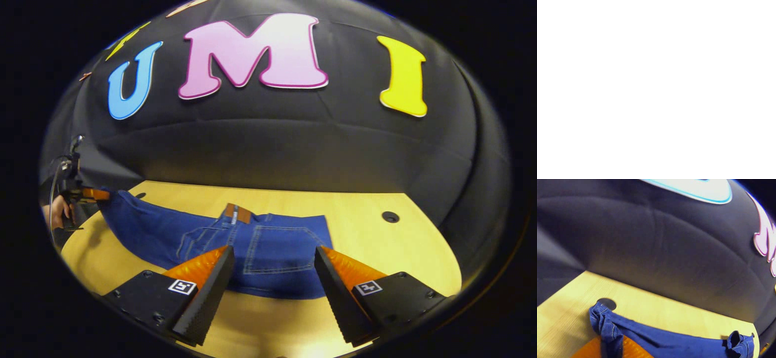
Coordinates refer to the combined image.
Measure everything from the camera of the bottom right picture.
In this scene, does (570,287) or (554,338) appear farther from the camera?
(570,287)

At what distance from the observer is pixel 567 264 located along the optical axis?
0.28m

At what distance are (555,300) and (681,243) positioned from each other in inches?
12.66

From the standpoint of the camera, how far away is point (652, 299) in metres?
0.33

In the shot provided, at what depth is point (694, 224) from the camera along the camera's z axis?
226 millimetres

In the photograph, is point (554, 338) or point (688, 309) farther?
point (688, 309)

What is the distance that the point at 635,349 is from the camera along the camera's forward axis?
9.2cm

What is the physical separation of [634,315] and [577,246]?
0.25 m

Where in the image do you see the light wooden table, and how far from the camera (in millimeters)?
(550,333), 113 millimeters

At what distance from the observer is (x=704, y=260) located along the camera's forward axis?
271 millimetres

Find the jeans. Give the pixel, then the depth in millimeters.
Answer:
[672, 347], 185 millimeters

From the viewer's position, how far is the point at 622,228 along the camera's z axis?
0.24 metres

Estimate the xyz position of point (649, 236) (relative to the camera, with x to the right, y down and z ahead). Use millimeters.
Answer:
(-12, -77, 248)

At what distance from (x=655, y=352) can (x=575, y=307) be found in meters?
0.20

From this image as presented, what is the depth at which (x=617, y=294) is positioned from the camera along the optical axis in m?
0.30

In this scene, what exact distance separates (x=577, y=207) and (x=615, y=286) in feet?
0.87

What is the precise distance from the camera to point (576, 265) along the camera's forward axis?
294 millimetres

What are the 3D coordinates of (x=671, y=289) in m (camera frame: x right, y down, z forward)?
(0.044, 0.066, 0.337)

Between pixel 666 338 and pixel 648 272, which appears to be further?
pixel 648 272
